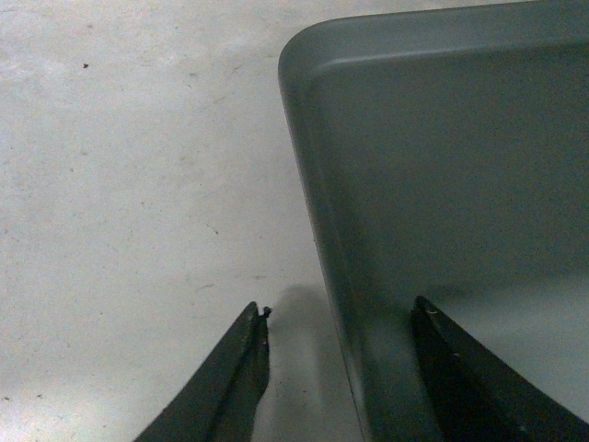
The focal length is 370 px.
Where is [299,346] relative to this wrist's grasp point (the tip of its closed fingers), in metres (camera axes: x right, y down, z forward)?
(-0.009, 0.011, 0.005)

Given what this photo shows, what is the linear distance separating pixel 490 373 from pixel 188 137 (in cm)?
12.9

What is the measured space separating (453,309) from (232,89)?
0.124 m

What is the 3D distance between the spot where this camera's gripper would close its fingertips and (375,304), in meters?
0.012

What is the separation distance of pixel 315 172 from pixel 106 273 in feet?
0.253

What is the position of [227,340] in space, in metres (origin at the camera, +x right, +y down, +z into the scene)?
(-0.016, 0.025, 0.081)

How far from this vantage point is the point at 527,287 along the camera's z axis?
0.108 meters

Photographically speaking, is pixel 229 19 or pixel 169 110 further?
pixel 229 19

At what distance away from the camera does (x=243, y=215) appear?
12.7 cm

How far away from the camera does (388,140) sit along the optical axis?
144mm

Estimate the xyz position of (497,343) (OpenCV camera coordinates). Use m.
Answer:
(0.053, 0.031, 0.098)

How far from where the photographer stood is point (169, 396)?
103 mm

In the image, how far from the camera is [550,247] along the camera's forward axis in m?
0.121

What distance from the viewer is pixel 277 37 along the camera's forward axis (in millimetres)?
180

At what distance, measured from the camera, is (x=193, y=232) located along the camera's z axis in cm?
12.4

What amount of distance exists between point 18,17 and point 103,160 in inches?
4.51

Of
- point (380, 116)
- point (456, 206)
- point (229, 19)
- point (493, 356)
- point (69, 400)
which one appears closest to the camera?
point (493, 356)

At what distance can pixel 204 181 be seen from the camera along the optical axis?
0.136 m

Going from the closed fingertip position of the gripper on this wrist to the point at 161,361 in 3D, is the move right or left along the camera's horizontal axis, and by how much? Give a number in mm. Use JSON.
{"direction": "left", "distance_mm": 47}

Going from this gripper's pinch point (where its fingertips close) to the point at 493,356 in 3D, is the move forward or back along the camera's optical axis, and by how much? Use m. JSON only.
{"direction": "back", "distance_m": 0.025}

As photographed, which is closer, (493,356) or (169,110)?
(493,356)

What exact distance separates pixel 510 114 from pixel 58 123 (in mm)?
188

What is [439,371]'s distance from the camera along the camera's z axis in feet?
0.267

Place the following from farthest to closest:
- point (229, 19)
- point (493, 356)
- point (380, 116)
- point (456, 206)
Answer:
point (229, 19) > point (380, 116) > point (456, 206) > point (493, 356)

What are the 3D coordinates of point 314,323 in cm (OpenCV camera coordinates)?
(0.4, 2.9, 11.0)

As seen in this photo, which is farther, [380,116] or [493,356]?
[380,116]
